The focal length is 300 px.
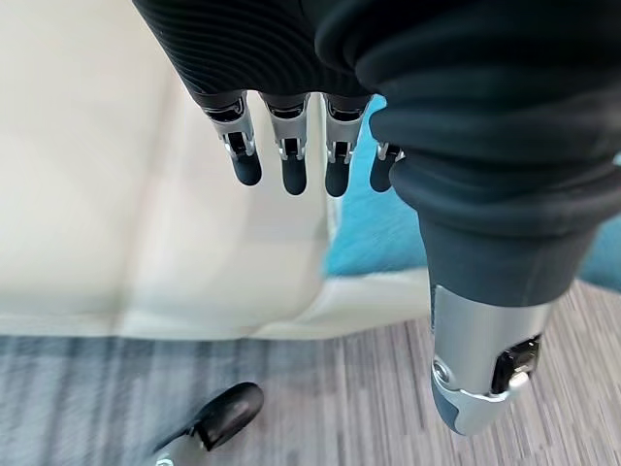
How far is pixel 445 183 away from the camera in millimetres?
55

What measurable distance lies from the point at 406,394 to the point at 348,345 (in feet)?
0.72

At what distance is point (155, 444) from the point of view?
494 mm

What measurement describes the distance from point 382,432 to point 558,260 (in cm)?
80.6

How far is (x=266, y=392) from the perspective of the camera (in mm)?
614

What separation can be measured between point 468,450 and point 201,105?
1.08 m

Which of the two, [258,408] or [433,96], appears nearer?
[433,96]

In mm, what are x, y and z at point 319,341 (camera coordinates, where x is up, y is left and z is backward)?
(-212, -6, -706)

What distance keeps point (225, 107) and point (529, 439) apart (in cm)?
140.8

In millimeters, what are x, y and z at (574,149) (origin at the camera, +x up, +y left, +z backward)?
(15, -38, -44)

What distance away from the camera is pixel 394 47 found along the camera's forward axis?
0.157 feet

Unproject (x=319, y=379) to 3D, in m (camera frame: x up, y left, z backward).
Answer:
(-0.289, -0.005, -0.679)

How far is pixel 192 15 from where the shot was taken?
0.06 m

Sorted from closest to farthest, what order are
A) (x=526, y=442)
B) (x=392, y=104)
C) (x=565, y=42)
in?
1. (x=565, y=42)
2. (x=392, y=104)
3. (x=526, y=442)

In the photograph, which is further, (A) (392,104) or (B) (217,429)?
(B) (217,429)

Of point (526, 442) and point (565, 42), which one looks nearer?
point (565, 42)

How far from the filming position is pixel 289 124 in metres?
0.14

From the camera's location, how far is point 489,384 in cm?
7.2

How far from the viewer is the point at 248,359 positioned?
2.018ft

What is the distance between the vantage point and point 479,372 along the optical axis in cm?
7.0

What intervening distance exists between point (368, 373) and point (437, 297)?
0.75 m

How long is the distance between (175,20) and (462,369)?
0.323 feet

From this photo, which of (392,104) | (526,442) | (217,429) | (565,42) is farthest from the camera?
(526,442)
